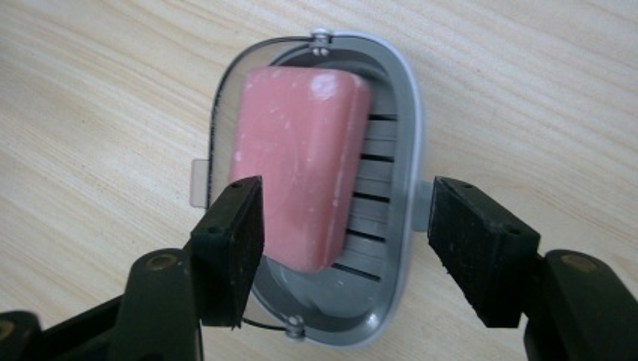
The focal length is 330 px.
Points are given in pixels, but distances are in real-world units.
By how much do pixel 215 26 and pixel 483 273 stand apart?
188 millimetres

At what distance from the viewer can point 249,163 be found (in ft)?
0.535

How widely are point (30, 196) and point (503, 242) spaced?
279mm

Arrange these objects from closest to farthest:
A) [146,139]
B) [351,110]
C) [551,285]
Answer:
[551,285] → [351,110] → [146,139]

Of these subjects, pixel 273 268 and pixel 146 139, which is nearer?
pixel 273 268

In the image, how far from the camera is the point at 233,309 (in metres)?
0.073

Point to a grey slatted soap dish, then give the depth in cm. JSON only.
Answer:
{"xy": [410, 136], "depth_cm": 14.0}

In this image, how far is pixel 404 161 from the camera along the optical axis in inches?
5.56

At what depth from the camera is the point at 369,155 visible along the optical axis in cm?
16.0

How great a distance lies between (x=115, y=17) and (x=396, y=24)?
0.169 meters

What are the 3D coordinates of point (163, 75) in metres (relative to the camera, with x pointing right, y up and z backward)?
(-0.094, 0.063, -0.198)

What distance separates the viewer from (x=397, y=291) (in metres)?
0.140

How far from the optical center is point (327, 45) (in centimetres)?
16.3

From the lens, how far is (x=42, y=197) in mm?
219

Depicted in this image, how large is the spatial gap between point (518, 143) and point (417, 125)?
69mm

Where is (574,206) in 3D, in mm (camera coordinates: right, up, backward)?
(132, -14, -168)

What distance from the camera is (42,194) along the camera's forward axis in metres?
0.219

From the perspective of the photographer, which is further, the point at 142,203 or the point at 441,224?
the point at 142,203
